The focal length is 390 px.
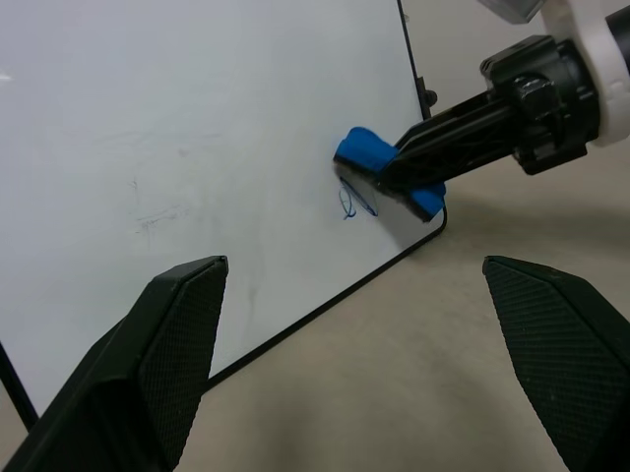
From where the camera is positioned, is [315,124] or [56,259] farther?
[315,124]

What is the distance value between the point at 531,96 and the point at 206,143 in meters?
0.147

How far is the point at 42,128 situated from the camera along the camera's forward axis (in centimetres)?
13.9

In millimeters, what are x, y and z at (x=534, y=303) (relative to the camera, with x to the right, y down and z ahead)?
(46, 14, 82)

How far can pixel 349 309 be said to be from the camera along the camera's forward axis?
0.731 feet

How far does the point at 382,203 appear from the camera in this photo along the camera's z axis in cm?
25.4

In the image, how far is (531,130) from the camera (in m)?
0.181

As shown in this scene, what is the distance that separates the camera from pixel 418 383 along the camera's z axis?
17.6 cm

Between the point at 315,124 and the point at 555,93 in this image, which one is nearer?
the point at 555,93

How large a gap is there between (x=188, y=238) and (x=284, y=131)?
78 millimetres

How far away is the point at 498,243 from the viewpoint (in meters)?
0.290

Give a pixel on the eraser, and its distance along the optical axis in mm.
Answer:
(367, 148), 215 mm

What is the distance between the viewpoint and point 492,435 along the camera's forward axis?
148 millimetres

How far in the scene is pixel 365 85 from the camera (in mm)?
248

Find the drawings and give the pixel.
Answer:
[354, 202]

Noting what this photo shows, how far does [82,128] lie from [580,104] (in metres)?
0.209

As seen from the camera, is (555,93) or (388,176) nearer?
(555,93)

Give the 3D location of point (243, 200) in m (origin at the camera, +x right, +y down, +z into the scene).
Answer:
(-0.035, -0.018, 0.190)

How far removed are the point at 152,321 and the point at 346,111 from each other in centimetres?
19.8
